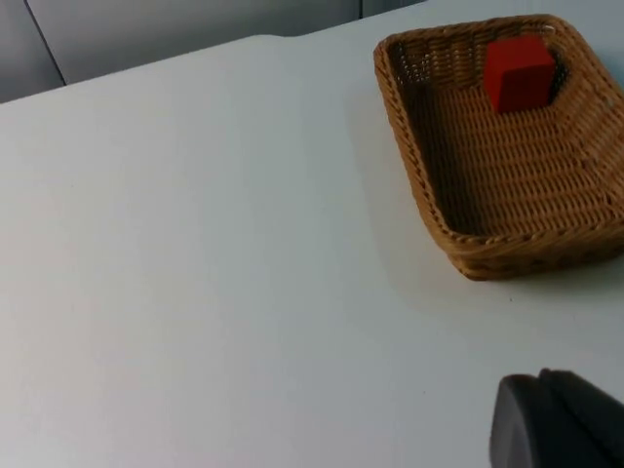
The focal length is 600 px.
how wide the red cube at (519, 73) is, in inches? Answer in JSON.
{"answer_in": 2.6}
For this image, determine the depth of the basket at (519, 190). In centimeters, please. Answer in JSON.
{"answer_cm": 52.9}
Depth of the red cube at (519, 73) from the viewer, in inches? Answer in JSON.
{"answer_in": 21.9}
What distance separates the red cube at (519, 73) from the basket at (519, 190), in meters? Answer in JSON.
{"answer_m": 0.114}
